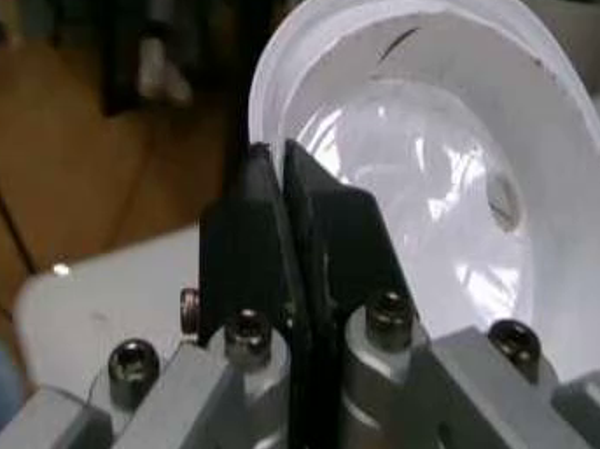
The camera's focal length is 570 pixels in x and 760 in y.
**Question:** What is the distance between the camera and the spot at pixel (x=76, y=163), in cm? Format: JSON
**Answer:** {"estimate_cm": 184.0}

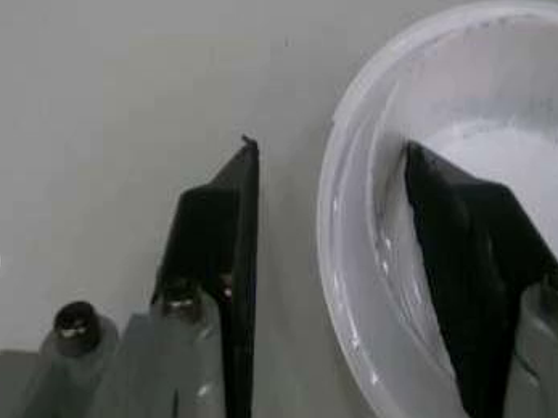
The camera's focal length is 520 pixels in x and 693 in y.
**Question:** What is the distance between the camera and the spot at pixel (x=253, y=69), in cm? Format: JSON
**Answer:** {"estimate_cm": 15.0}

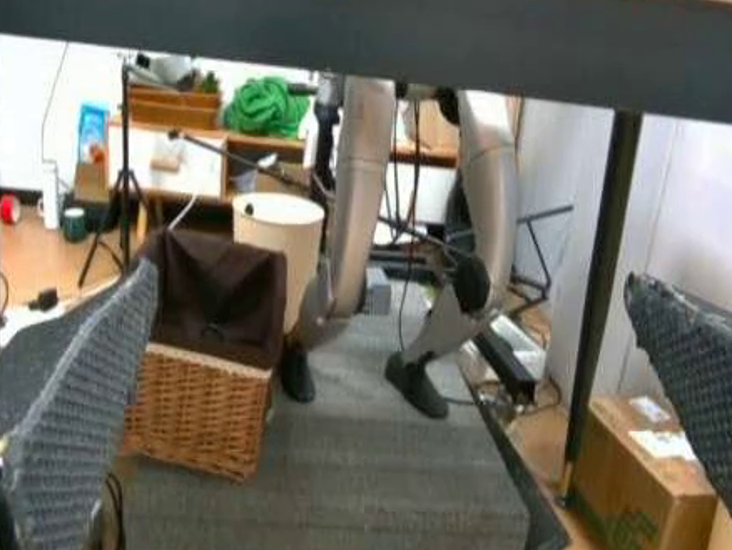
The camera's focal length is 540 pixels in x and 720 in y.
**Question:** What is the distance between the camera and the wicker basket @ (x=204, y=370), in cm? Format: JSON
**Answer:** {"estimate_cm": 94.8}

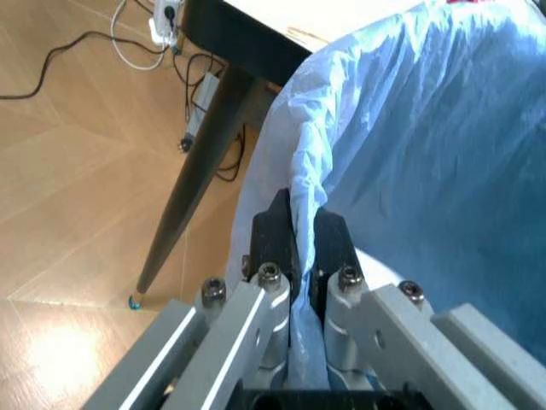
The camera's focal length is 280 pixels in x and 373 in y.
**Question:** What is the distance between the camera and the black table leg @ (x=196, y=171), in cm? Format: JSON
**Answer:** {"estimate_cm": 39.7}

